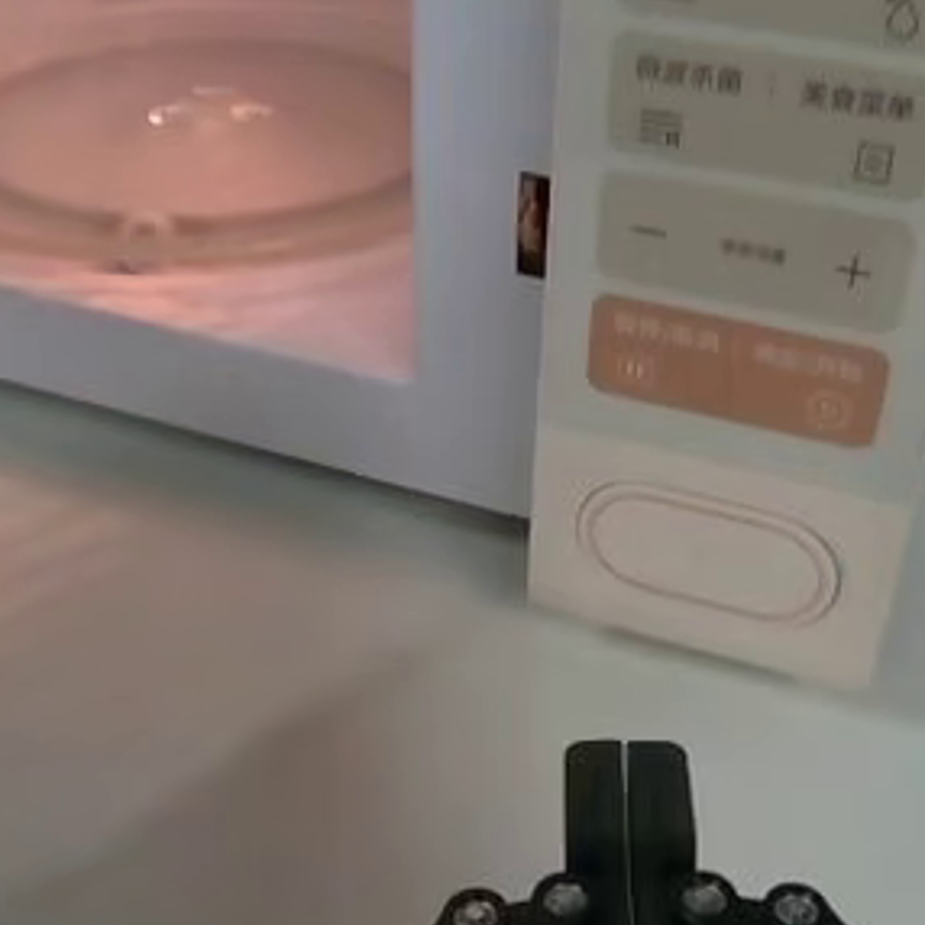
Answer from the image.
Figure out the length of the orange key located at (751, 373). Around 5.9 cm, longest side.
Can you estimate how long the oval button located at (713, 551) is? Best guess, 5.6 cm.
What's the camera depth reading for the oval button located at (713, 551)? The camera is 27.3 cm from the oval button located at (713, 551).
